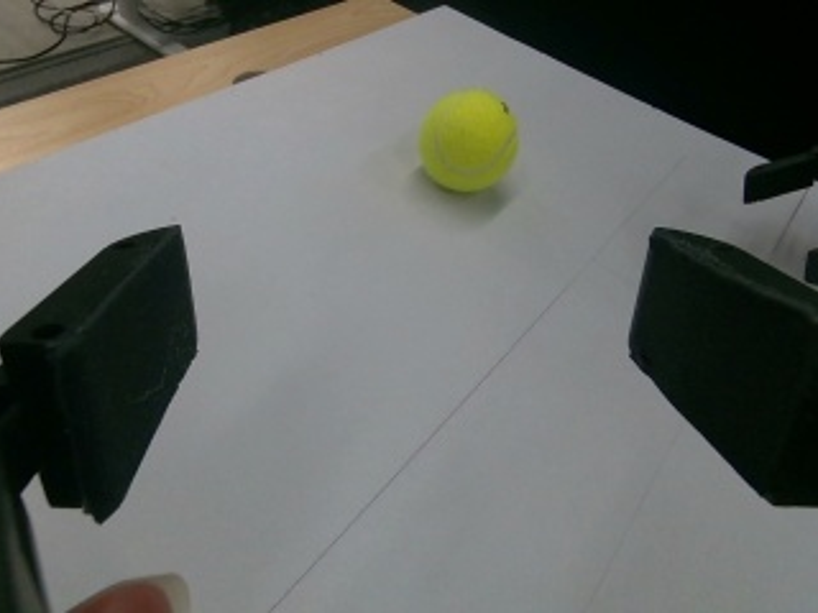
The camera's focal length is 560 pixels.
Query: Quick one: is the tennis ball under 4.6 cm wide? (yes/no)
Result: No
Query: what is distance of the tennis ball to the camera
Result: About 34.3 cm
